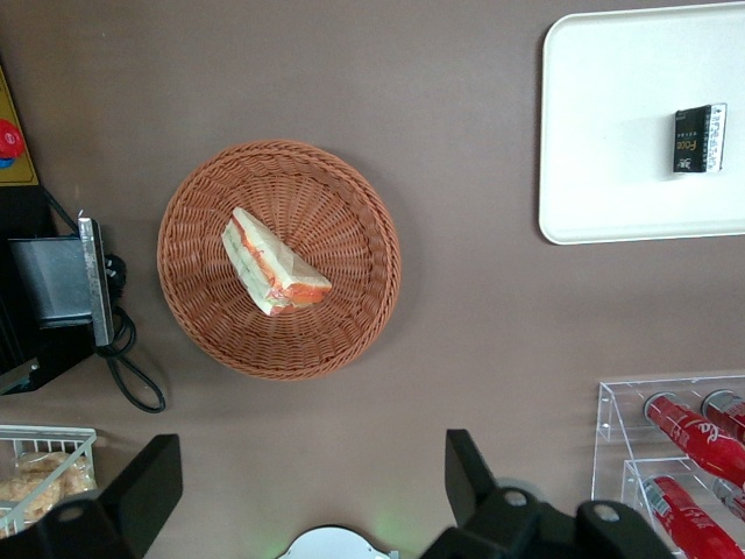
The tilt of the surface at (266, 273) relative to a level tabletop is 47°.
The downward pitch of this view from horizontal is 76°.
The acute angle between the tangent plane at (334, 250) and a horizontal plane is 2°.
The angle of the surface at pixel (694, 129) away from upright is 4°.
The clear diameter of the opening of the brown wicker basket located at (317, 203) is 27.4 cm.
